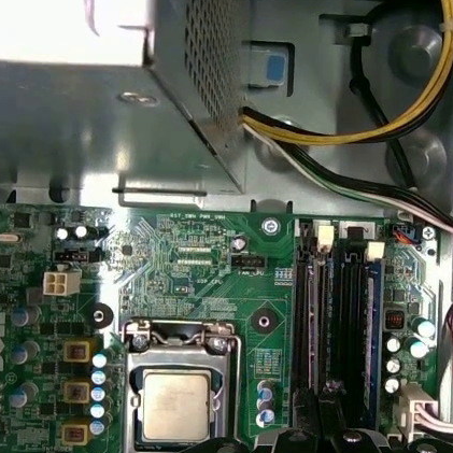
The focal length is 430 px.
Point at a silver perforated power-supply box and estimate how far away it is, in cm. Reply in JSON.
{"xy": [56, 105], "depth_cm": 7.3}
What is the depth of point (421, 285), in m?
0.198
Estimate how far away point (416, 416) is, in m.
0.173
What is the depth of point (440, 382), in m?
0.204
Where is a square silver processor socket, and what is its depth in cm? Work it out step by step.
Pixel: (175, 401)
Opposite edges: (173, 442), (175, 370)
Span in pixels = √((175 − 173)² + (442 − 370)²) = 72 px
Physical span ≈ 3.2 cm
Depth = focal length × physical span ÷ span in pixels = 430 × 3.2 ÷ 72 = 19.1 cm
